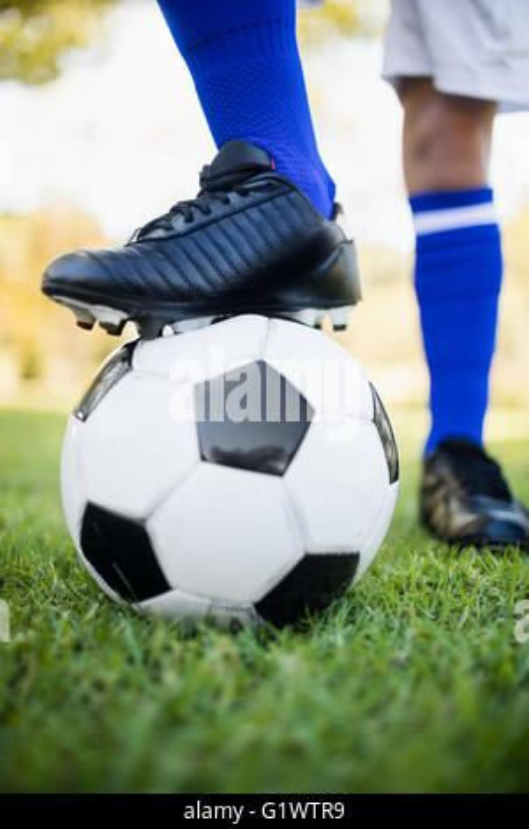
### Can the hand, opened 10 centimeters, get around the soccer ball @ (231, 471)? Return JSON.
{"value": false}

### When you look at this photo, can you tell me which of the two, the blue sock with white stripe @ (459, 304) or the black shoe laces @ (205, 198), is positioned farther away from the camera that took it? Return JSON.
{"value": "blue sock with white stripe"}

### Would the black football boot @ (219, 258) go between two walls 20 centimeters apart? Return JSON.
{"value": true}

